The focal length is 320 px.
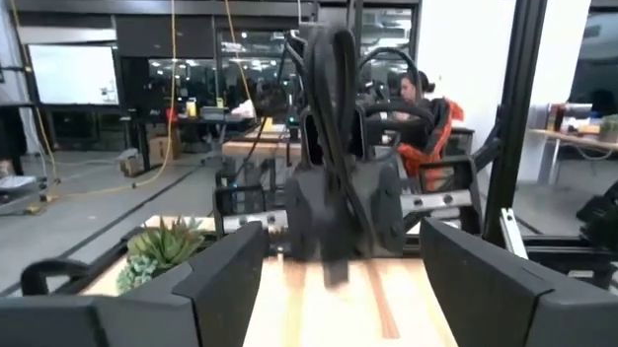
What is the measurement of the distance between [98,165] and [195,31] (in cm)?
226.3

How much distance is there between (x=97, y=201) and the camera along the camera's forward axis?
10.040ft

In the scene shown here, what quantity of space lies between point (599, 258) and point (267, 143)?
1.555 meters

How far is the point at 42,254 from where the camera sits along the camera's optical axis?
6.930 feet

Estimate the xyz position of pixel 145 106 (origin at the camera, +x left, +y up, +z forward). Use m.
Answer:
(1.884, 0.768, 3.691)

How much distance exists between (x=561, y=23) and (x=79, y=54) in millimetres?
5591

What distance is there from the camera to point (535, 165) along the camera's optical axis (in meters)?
3.670

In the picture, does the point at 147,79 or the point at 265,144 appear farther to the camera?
the point at 147,79

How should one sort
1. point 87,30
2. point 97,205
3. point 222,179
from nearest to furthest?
point 222,179 < point 97,205 < point 87,30

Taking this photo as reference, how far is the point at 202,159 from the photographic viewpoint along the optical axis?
4444 mm

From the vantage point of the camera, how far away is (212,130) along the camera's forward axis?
4.012m

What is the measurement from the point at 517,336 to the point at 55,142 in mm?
5740

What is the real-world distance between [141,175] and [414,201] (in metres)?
4.221

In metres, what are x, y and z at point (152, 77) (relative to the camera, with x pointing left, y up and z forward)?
(1.803, 1.109, 3.691)

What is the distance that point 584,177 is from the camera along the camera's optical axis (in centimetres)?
397.2

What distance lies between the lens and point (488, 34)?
11.675 feet

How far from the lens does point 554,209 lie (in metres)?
3.015

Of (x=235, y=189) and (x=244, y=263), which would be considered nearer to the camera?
(x=244, y=263)

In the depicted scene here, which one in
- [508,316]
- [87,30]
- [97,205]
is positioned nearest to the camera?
[508,316]

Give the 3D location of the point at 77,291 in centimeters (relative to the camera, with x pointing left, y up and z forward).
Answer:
(36.2, -18.5, 49.5)

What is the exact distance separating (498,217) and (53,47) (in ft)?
16.654

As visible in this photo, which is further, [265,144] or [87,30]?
[87,30]

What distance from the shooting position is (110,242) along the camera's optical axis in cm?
230.3
